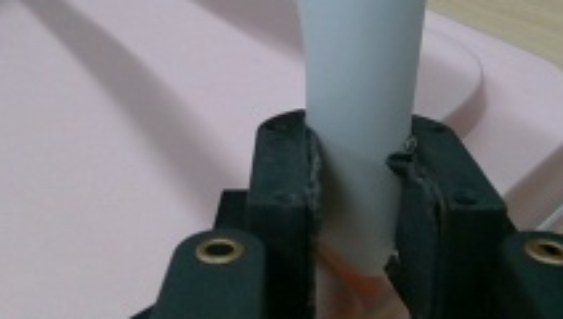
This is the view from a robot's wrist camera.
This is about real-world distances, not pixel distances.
What distance is there between the spot at pixel column 527, row 112 and the spot at pixel column 277, row 86? Use a full sentence. -> The distance of the spot at pixel column 527, row 112 from the spot at pixel column 277, row 86 is about 7.1 cm.
Give the depth of the spot at pixel column 543, row 184 relative to the camera. Use a full sentence. -> The distance between the lens and the spot at pixel column 543, row 184 is 13.8 cm.
what is distance of the spot at pixel column 527, row 112 to the camera
Use a full sentence. -> The distance from the camera to the spot at pixel column 527, row 112 is 15.6 cm.
How far does the camera sit from the spot at pixel column 436, row 277? Use a full sentence. -> The scene depth at the spot at pixel column 436, row 277 is 7.7 cm.
Please report the distance between the lens and the spot at pixel column 277, row 86. Use a full sentence. -> The depth of the spot at pixel column 277, row 86 is 17.1 cm.
Determine whether the spot at pixel column 521, row 211 is positioned at a distance of less than 30 cm from the camera. (yes/no) -> yes
